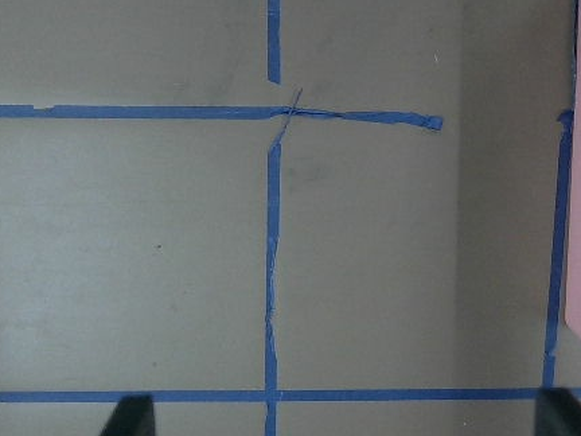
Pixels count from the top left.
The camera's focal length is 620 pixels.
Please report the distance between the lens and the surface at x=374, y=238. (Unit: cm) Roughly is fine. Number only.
51
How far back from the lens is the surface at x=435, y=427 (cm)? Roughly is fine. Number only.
54
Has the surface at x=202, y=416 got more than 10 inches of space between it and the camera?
yes
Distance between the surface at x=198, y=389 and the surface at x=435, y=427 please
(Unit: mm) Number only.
203
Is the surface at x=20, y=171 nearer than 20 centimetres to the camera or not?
no
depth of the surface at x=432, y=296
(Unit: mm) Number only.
521
